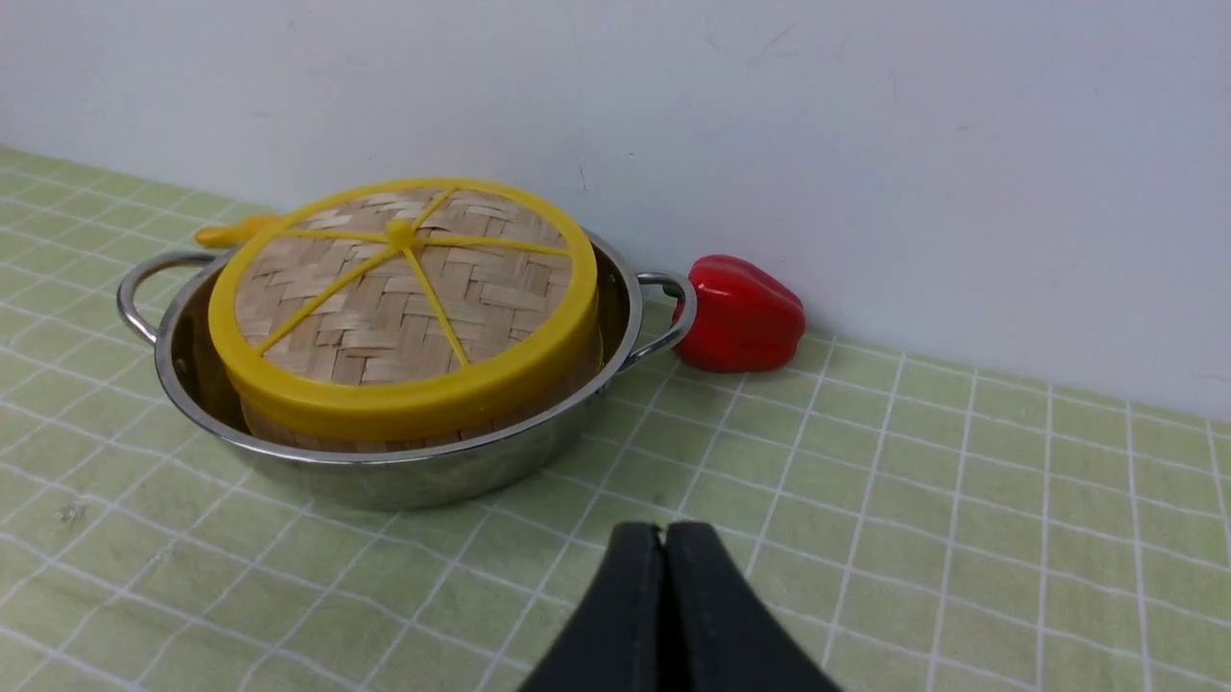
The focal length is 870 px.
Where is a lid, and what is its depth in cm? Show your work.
Position in the image: (404, 299)
Endpoints: (211, 330), (595, 288)
Size in pixels = sqrt((595 - 211)**2 + (330 - 288)**2) = 386 px
Real size ~ 21.4 cm
Depth = focal length * real size / size in pixels = 870 * 21.4 / 386 = 48.2 cm
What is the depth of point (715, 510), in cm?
49.3
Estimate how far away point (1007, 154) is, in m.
0.521
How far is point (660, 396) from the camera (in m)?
0.575
